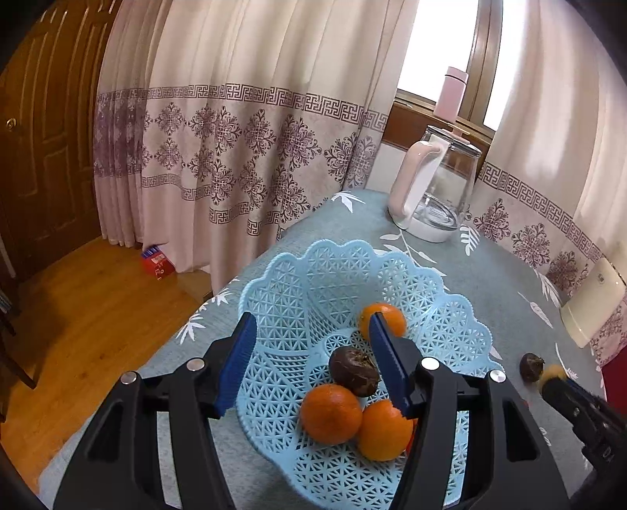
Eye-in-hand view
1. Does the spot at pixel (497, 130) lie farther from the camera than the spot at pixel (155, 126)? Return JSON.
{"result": false}
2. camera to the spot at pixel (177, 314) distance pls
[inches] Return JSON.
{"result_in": 37.0}
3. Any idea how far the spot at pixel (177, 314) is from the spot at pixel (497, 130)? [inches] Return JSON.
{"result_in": 51.3}
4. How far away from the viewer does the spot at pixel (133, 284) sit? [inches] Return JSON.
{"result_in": 38.6}
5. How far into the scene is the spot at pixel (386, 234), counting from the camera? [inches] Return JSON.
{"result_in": 14.3}
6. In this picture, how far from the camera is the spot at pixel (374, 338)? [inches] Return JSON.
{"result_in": 4.1}
